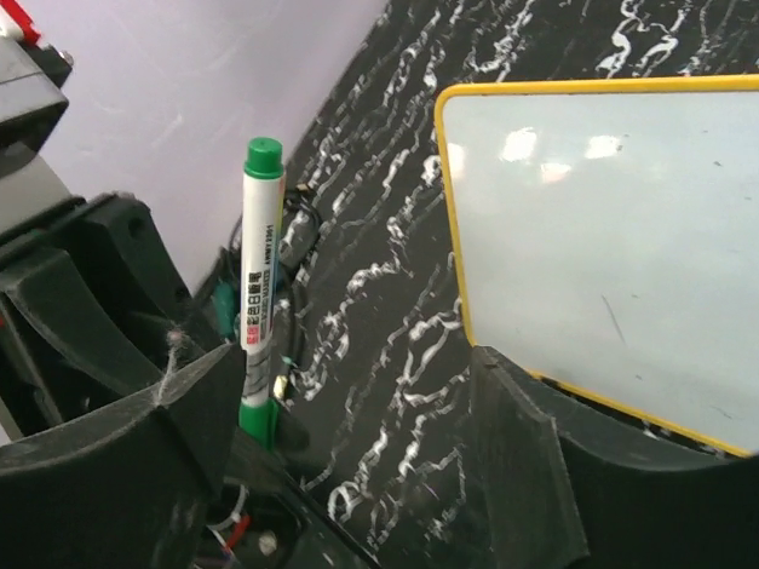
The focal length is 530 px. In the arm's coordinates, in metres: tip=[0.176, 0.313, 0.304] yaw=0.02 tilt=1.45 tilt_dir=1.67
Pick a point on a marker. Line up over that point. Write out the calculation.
Marker: at (257, 303)
Spot straight below the gripper: (606, 505)
Error right in the image: about -0.028 m
Error up in the image: about 0.022 m
Image right, in the arm's axes = (cos(yaw), sin(yaw)) = (cos(0.02), sin(0.02)) = (1.000, 0.020)
Image up, in the arm's axes = (-sin(yaw), cos(yaw)) = (-0.020, 1.000)
Move = error right * image right + error up * image up = -0.028 * (1.000, 0.020) + 0.022 * (-0.020, 1.000) = (-0.028, 0.021) m
New position = tip + move = (0.176, 0.313) + (-0.028, 0.021) = (0.148, 0.334) m
Length of the move = sqrt((-0.028)^2 + 0.021^2) = 0.035 m
Lined up before moving (within 0.02 m)? 0.035 >= 0.02, so no
